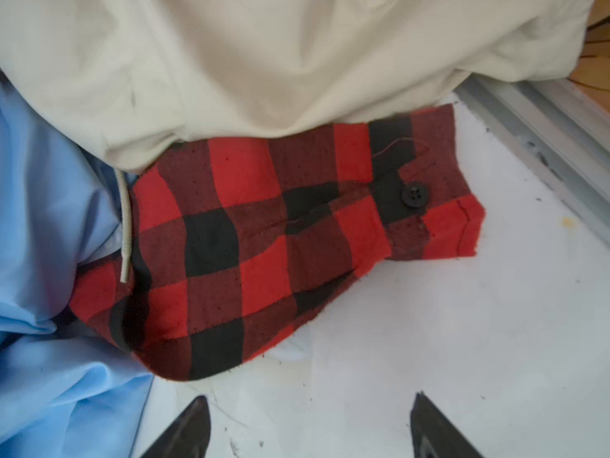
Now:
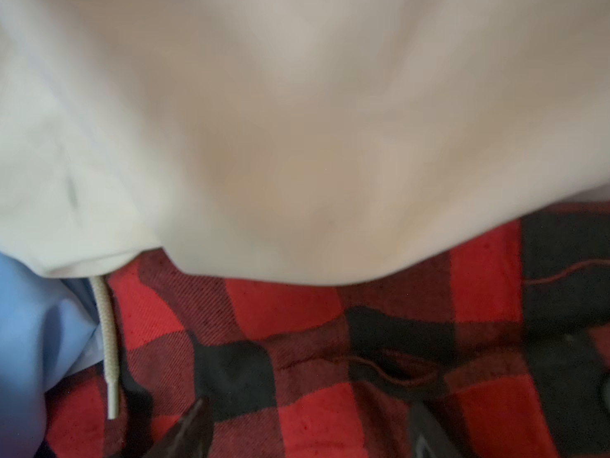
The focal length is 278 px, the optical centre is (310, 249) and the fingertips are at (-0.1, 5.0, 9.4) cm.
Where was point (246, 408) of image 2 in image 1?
[218, 268]
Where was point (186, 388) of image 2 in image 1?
[177, 262]
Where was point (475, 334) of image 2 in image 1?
[348, 186]
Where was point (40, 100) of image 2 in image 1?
[123, 53]
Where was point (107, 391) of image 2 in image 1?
[121, 264]
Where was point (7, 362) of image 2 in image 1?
[65, 219]
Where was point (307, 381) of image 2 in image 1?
[260, 245]
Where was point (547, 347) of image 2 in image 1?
[379, 181]
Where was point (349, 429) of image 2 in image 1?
[282, 265]
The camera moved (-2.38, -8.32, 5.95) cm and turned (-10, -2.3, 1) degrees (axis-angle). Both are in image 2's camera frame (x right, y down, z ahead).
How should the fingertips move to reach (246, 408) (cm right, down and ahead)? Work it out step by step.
Match in image 1: (218, 268)
Lens distortion: small
Corrected for the turn = (218, 268) rotated by (10, 2.3, -1) degrees = (230, 221)
Parallax in y = 221 - 408 = -187 px
Pixels from centre = 221 - 249 = -28 px
Depth = (focal length * move down - pixels from centre * move ahead) / parallax = (278 * (-8.32) - (-28) * 5.95) / (-187) = (-2312.96 - (-166.6)) / (-187) = -2146.36 / (-187) = 11.5 cm
Right of the camera ~ -2.6 cm
Down from the camera ~ 6.2 cm
Offset = (right, down, depth) - fingertips = (-2.6, 6.2, 11.5) - (-0.1, 5.0, 9.4) = (-2.5, 1.2, 2.1) cm
Between the fingers? no
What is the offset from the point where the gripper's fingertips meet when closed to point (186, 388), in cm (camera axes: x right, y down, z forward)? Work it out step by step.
Match in image 1: (177, 262)
Lens distortion: small
Corrected for the turn = (177, 262) rotated by (10, 2.3, -1) degrees = (190, 216)
Parallax in y = 216 - 388 = -172 px
Pixels from centre = 216 - 249 = -33 px
Depth = (focal length * move down - pixels from centre * move ahead) / parallax = (278 * (-8.32) - (-33) * 5.95) / (-172) = (-2312.96 - (-196.35)) / (-172) = -2116.61 / (-172) = 12.3 cm
Right of the camera ~ -5.5 cm
Down from the camera ~ 5.8 cm
Offset = (right, down, depth) - fingertips = (-5.5, 5.8, 12.3) - (-0.1, 5.0, 9.4) = (-5.4, 0.8, 2.9) cm
Between the fingers? no
